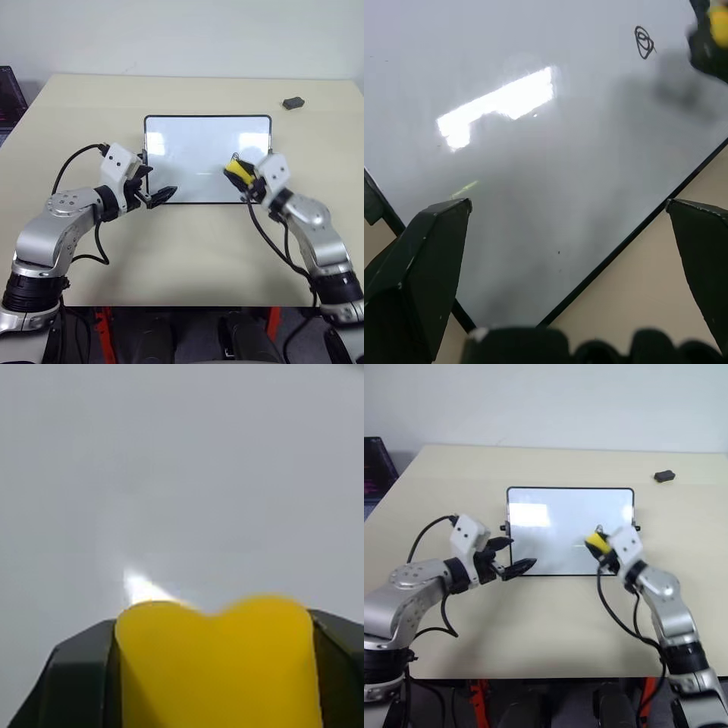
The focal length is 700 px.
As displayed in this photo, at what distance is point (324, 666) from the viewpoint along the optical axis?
91mm

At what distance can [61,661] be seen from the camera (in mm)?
85

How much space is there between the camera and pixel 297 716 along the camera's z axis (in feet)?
0.293

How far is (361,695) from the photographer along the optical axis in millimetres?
77

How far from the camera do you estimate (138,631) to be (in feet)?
0.316

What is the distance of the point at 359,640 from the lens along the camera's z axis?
9.0 cm

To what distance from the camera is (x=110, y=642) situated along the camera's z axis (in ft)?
0.301
